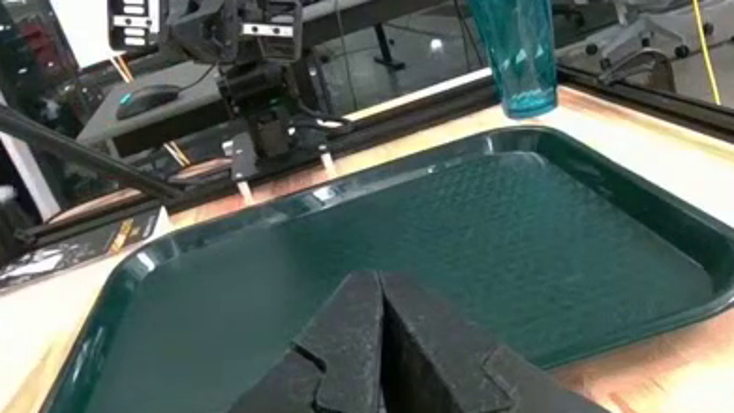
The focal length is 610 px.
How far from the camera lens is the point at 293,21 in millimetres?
565

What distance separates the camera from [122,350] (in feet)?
1.56

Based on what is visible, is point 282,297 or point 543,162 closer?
point 282,297

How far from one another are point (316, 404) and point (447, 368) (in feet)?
0.06

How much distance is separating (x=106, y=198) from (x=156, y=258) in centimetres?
25.6

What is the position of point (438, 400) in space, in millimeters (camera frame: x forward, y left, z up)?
(70, -8, -22)

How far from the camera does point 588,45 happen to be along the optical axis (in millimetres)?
3753

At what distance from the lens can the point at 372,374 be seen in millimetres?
69

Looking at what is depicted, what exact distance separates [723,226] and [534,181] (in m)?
0.19

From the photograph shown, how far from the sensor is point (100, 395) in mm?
430

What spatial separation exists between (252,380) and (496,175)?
30.1 centimetres

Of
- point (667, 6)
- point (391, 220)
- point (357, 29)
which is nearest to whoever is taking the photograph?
point (391, 220)

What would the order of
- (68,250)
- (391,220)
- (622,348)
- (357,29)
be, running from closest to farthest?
(622,348), (391,220), (68,250), (357,29)

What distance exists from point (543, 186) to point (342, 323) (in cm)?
48.2

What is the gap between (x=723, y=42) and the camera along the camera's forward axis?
346.0 cm

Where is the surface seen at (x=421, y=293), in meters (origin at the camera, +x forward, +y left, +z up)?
(0.094, -0.008, -0.013)

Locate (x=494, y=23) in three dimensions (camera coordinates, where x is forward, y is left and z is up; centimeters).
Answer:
(68.1, -14.0, 20.3)

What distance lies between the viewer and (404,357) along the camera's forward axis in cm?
8.4

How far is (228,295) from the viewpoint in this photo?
0.51m

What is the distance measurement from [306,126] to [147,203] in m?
0.23

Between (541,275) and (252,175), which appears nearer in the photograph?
(541,275)

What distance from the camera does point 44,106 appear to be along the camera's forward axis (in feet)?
10.77

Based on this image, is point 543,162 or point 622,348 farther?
point 543,162
